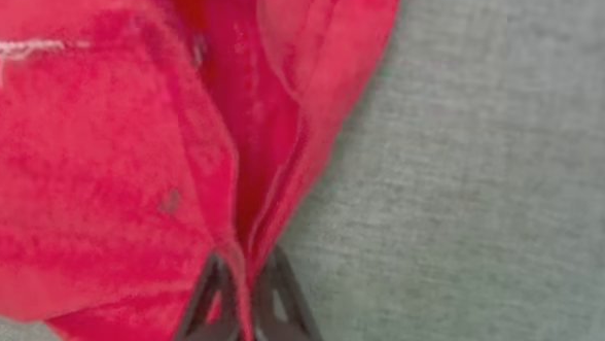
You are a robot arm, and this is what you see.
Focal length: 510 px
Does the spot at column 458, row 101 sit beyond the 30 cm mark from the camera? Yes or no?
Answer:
No.
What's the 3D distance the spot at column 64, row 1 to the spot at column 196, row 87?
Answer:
4 cm.
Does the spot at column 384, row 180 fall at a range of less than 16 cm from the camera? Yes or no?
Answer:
Yes.
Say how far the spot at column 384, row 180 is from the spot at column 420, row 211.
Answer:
1 cm.
